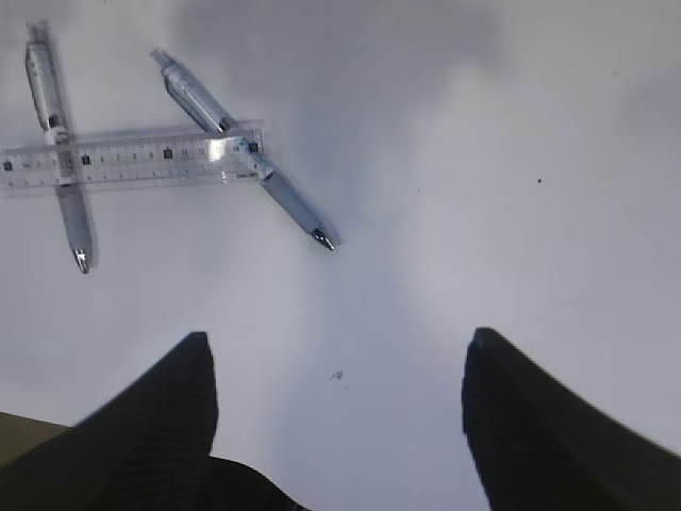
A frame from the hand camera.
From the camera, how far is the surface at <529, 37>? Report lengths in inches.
Around 10.7 in

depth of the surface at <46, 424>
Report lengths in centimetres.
Around 35.7 cm

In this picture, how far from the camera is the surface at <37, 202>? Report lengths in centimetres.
Around 32.6 cm

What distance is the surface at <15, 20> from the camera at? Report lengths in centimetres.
Around 30.9 cm

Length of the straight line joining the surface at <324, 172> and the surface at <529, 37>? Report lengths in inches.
Around 5.1 in

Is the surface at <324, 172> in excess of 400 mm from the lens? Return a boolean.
False

